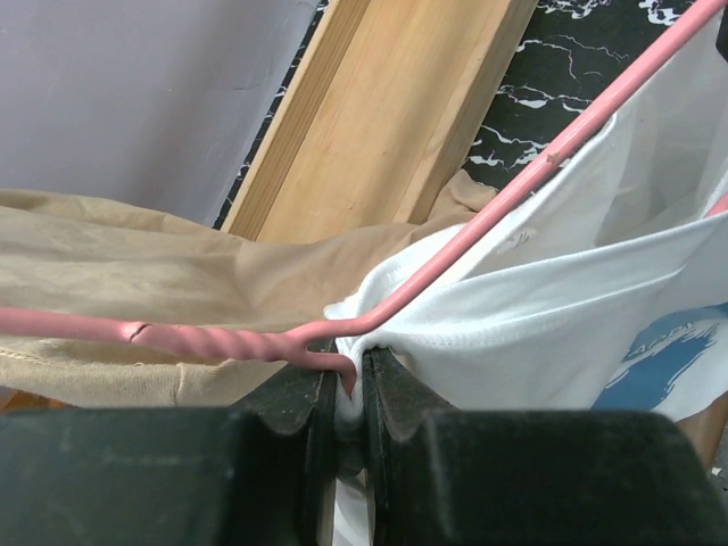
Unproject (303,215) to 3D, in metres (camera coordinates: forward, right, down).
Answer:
(0.546, -0.064, -0.074)

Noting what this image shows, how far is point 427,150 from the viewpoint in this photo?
42.5 cm

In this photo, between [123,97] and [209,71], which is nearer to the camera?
[123,97]

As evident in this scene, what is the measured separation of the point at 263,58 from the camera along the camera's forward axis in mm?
626

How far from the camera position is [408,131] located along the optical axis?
1.637ft

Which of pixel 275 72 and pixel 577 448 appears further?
pixel 275 72

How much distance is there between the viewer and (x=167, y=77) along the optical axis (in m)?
0.544

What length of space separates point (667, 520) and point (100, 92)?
603mm

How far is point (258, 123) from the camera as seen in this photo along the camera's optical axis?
647 millimetres

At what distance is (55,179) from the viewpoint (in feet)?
1.624

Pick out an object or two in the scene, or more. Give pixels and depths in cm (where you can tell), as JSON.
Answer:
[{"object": "white collar", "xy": [535, 307], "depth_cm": 14.5}, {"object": "twisted pink wire", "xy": [478, 222]}]

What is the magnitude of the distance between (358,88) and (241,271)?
297 millimetres

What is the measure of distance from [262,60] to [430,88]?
0.269 meters

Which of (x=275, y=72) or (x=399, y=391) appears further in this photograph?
(x=275, y=72)

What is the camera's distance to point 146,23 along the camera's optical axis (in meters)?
0.506

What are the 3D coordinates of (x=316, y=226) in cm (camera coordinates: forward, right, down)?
(53.2, -4.6, -5.8)

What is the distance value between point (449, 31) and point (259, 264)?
1.134 feet

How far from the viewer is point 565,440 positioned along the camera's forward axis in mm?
32
